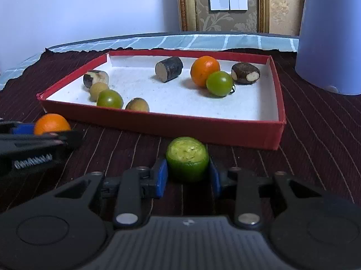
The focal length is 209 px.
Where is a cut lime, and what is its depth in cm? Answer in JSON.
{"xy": [187, 163], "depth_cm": 13.1}
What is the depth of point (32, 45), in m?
0.925
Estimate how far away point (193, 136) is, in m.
0.198
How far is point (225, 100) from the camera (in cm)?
26.5
